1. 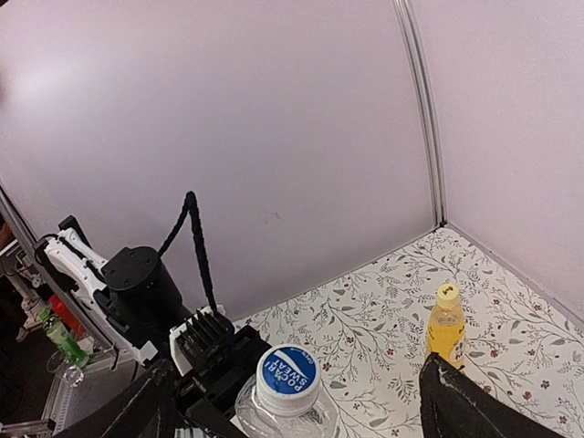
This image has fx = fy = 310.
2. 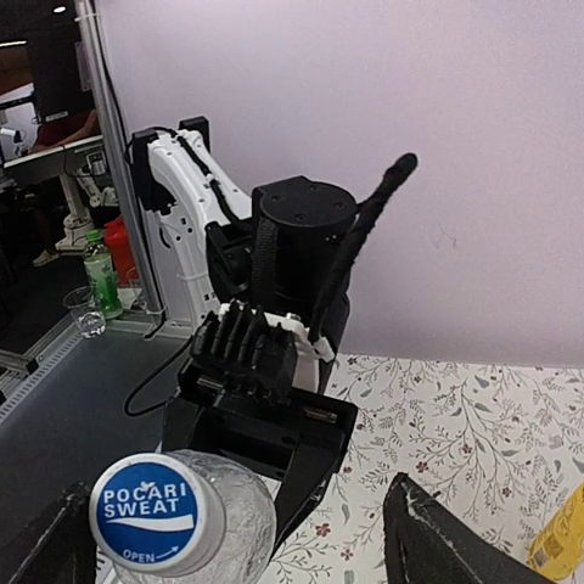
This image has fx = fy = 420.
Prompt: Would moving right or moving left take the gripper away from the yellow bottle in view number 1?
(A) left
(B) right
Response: A

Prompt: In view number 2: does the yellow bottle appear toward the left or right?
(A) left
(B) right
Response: B

